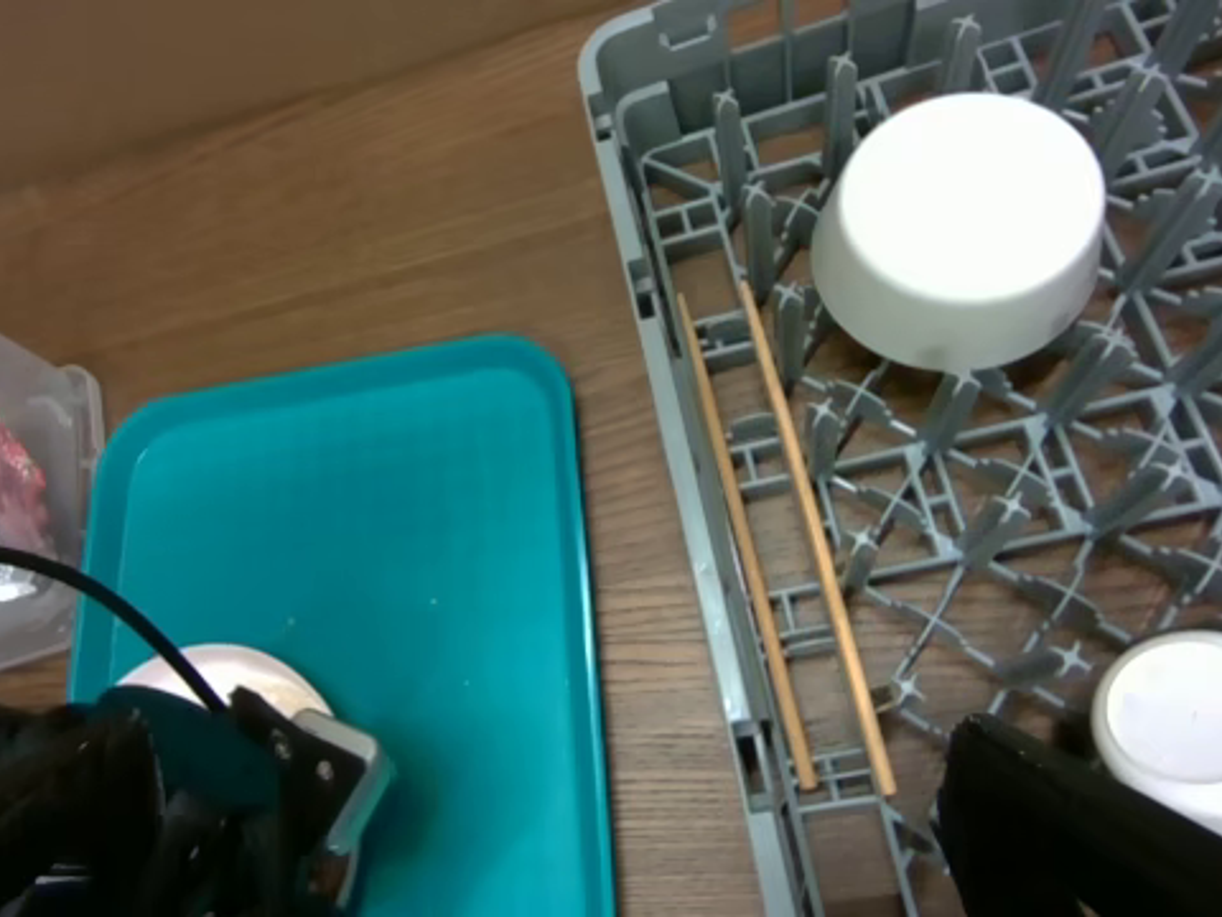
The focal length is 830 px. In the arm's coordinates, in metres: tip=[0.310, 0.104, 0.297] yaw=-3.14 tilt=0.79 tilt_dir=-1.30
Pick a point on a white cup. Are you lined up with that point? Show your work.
White cup: pixel (1202, 727)
Where the gripper would land if it went straight down: (721, 740)
Gap right in the picture ≈ 0.145 m
Gap up in the picture ≈ 0.006 m
Picture right, in the arm's axes = (cos(yaw), sin(yaw)) = (cos(-3.14), sin(-3.14)) = (-1.000, -0.002)
Picture up, in the arm's axes = (-sin(yaw), cos(yaw)) = (0.002, -1.000)
Move = gap right × picture right + gap up × picture up = 0.145 × (-1.000, -0.002) + 0.006 × (0.002, -1.000) = (-0.145, -0.006) m
Target = tip + move = (0.310, 0.104) + (-0.145, -0.006) = (0.165, 0.098) m
Distance to move = √((-0.145)² + (-0.006)²) = 0.145 m
Lined up (within 0.02 m)? 0.145 ≥ 0.02, so no
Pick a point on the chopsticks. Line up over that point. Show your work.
Chopsticks: pixel (815, 538)
Where the gripper would land if it went straight down: (721, 740)
Gap right in the picture ≈ 0.047 m
Gap up in the picture ≈ 0.085 m
Picture right, in the arm's axes = (cos(yaw), sin(yaw)) = (cos(-3.14), sin(-3.14)) = (-1.000, -0.002)
Picture up, in the arm's axes = (-sin(yaw), cos(yaw)) = (0.002, -1.000)
Move = gap right × picture right + gap up × picture up = 0.047 × (-1.000, -0.002) + 0.085 × (0.002, -1.000) = (-0.047, -0.085) m
Target = tip + move = (0.310, 0.104) + (-0.047, -0.085) = (0.263, 0.019) m
Distance to move = √((-0.047)² + (-0.085)²) = 0.097 m
Already lined up (within 0.02 m)? 0.097 ≥ 0.02, so no
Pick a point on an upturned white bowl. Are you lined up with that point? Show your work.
Upturned white bowl: pixel (958, 227)
Where the gripper would land if it went straight down: (721, 740)
Gap right in the picture ≈ 0.109 m
Gap up in the picture ≈ 0.194 m
Picture right, in the arm's axes = (cos(yaw), sin(yaw)) = (cos(-3.14), sin(-3.14)) = (-1.000, -0.002)
Picture up, in the arm's axes = (-sin(yaw), cos(yaw)) = (0.002, -1.000)
Move = gap right × picture right + gap up × picture up = 0.109 × (-1.000, -0.002) + 0.194 × (0.002, -1.000) = (-0.109, -0.194) m
Target = tip + move = (0.310, 0.104) + (-0.109, -0.194) = (0.201, -0.090) m
Distance to move = √((-0.109)² + (-0.194)²) = 0.223 m
Lined up (within 0.02 m)? 0.223 ≥ 0.02, so no
